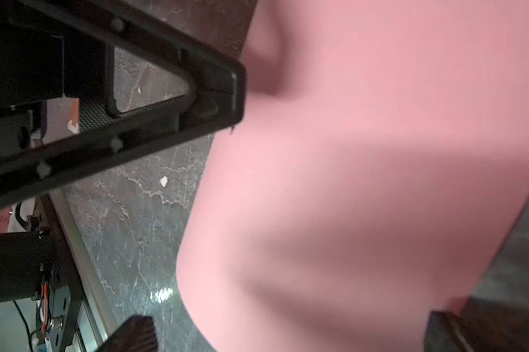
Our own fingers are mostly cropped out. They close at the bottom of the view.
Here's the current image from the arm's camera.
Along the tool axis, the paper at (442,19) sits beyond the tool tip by 3.8 cm.
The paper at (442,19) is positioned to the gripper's right.
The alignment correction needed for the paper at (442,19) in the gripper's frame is 4.2 cm right and 7.2 cm up.
